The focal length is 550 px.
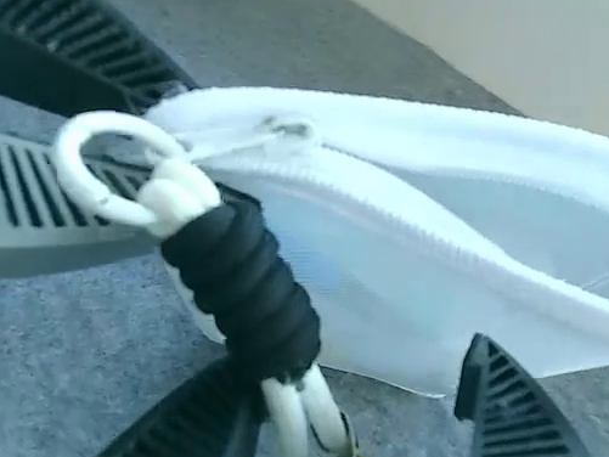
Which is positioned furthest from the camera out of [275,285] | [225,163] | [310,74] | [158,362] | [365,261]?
[310,74]

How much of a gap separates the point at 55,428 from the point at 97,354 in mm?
40

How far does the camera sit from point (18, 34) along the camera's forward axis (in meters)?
0.11

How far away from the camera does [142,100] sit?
0.12 metres

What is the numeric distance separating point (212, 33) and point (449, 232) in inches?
17.46

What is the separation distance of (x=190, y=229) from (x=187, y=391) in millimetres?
30

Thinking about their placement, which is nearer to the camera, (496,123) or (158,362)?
(496,123)

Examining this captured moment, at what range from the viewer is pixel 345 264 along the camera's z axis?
14.4 cm

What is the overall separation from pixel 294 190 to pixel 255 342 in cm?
3.8

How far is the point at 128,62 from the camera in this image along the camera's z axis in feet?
0.40

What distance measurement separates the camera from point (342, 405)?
0.914 feet

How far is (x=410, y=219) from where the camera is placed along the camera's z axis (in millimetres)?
120

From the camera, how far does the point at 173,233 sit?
9.8 centimetres

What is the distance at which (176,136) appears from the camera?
0.12 meters

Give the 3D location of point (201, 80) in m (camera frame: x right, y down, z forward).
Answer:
(-0.084, -0.121, 0.456)

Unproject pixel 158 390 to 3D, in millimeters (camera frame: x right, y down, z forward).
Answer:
(-71, 79, 268)

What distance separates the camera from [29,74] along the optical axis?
118mm

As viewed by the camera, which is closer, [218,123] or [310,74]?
[218,123]

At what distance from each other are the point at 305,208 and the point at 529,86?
44.7 centimetres

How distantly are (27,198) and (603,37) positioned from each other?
18.49 inches

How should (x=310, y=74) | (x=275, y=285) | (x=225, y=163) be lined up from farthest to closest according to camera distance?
(x=310, y=74) → (x=225, y=163) → (x=275, y=285)

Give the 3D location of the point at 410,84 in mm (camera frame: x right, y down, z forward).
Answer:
(99, -135, 515)

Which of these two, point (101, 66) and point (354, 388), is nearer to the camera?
point (101, 66)
